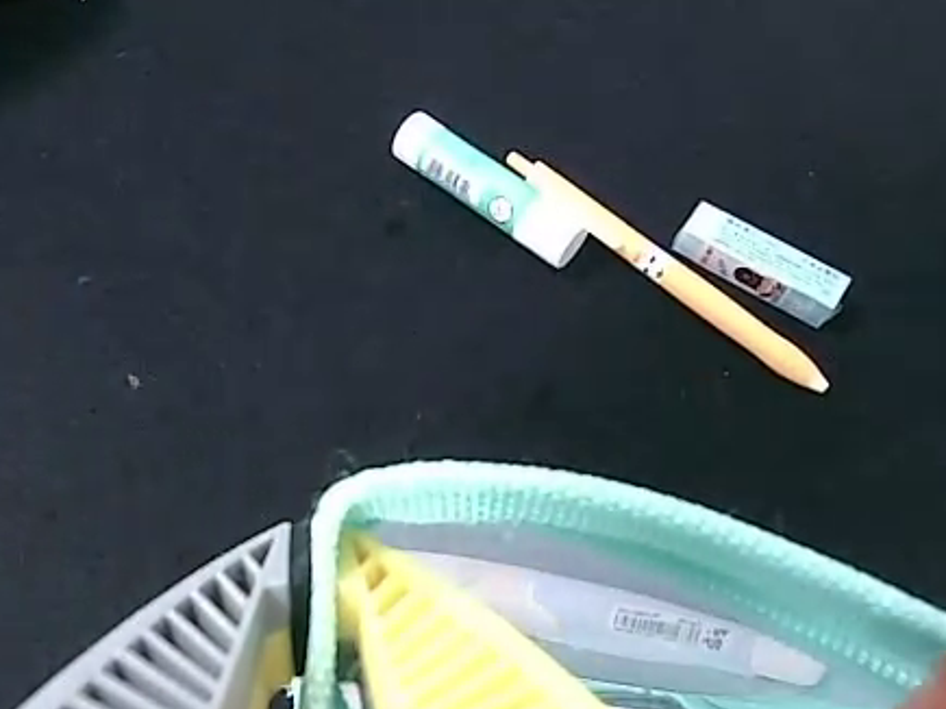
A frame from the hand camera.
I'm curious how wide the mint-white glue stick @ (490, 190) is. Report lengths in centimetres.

1.6 centimetres

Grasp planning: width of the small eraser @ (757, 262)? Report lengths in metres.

0.018 metres

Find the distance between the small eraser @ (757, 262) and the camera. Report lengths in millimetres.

297 millimetres

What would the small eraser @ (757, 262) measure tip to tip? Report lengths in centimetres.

5.1 centimetres

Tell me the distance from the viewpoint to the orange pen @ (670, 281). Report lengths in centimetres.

29.9 centimetres

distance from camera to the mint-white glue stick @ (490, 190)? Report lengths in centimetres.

30.1 centimetres

